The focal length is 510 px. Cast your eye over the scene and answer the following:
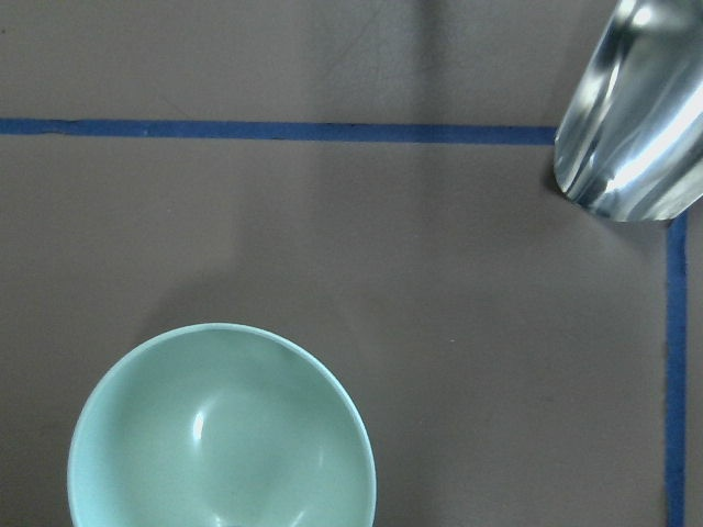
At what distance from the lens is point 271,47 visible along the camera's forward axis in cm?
28.3

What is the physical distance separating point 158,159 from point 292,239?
0.089 meters

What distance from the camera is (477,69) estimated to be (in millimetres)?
273

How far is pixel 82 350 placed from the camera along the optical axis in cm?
28.5

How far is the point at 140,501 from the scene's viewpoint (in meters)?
0.255

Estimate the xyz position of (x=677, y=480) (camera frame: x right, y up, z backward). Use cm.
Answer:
(16.4, -11.1, -25.5)

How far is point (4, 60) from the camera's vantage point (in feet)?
0.970

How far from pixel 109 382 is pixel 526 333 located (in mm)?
208

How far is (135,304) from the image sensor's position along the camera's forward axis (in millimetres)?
283

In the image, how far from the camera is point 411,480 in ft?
0.874

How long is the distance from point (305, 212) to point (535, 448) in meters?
0.173

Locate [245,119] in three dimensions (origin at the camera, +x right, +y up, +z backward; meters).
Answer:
(-0.060, 0.079, -0.282)

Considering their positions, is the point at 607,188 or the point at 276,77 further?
the point at 276,77

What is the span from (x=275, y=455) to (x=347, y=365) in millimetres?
61

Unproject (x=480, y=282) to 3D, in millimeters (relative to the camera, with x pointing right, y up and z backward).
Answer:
(67, -11, -268)

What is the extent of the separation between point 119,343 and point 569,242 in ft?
0.821

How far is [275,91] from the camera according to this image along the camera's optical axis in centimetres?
28.2

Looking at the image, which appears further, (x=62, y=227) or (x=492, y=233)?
(x=62, y=227)

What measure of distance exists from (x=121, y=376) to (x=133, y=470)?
0.052 m

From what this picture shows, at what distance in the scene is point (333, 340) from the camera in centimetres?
27.3

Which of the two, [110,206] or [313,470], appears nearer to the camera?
[313,470]
